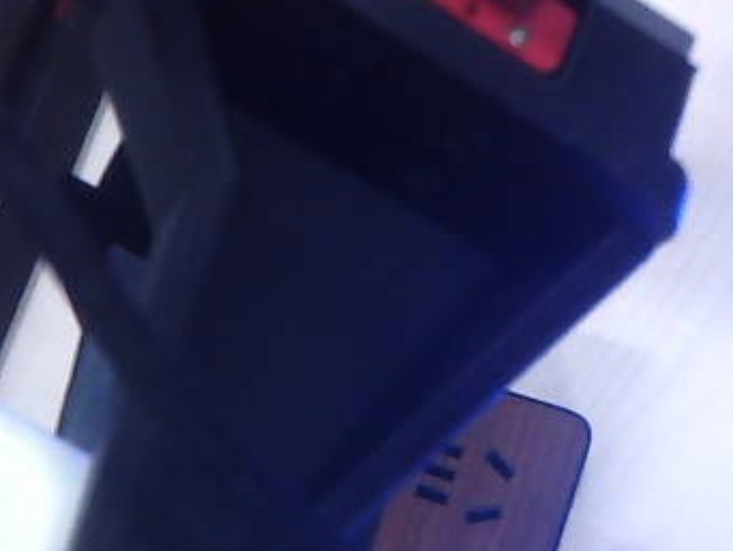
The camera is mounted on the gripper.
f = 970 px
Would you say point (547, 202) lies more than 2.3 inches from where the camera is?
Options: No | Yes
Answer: Yes
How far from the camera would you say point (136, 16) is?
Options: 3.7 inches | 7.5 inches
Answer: 3.7 inches
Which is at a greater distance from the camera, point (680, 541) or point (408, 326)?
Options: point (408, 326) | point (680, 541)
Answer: point (680, 541)
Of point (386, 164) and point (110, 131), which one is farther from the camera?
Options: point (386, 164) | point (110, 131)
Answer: point (110, 131)
